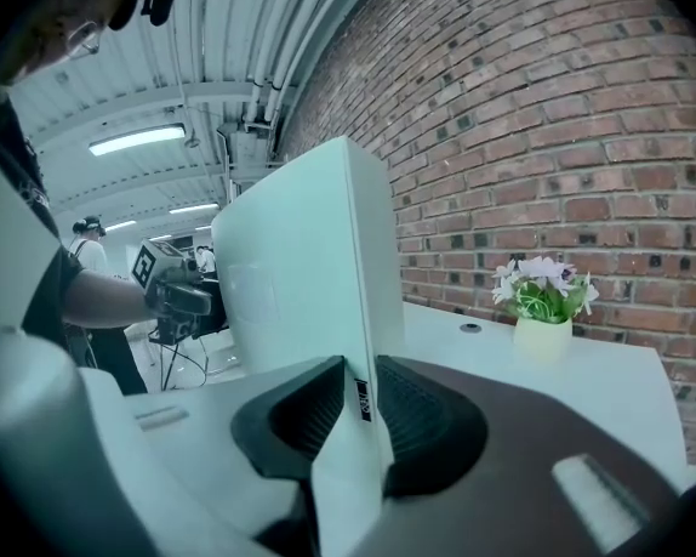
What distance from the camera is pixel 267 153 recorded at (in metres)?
2.245

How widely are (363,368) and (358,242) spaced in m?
0.079

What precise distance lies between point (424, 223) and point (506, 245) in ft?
0.927

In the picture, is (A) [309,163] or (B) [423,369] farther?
(A) [309,163]

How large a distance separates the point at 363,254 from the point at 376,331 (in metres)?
0.050

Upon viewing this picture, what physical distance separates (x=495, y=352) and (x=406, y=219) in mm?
535

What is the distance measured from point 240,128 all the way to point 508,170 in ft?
9.218

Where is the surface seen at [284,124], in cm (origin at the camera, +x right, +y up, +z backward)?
(-84.2, 194.6, -184.6)

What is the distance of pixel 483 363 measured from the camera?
0.305 metres

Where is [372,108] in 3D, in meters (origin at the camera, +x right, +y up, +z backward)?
(0.105, 0.774, -0.642)

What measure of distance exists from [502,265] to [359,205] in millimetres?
509

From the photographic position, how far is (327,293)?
11.7cm

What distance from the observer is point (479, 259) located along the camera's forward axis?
0.460 m

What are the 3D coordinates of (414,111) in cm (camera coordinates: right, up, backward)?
(23.2, 60.2, -48.9)

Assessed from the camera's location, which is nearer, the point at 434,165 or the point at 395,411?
the point at 395,411

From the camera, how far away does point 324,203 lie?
109mm

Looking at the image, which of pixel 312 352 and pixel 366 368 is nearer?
pixel 366 368

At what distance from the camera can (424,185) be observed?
55.8 centimetres

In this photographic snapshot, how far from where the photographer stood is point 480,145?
1.173ft

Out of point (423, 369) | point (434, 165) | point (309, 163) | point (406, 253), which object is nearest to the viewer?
point (423, 369)

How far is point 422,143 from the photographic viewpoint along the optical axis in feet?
1.676

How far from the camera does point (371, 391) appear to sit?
112mm

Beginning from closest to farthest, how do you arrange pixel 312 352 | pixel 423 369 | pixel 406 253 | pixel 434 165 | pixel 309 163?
pixel 423 369 → pixel 309 163 → pixel 312 352 → pixel 434 165 → pixel 406 253
